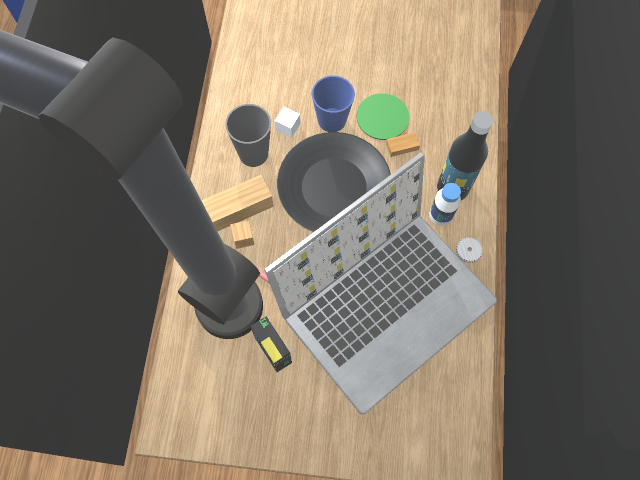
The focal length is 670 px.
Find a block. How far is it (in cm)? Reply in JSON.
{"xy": [242, 234], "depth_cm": 114.2}
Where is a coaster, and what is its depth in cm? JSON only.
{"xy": [382, 116], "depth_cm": 126.5}
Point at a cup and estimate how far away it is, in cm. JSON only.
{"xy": [332, 99], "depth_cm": 124.9}
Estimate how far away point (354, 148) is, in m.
1.229
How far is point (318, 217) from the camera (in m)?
1.186
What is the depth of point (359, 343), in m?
1.099
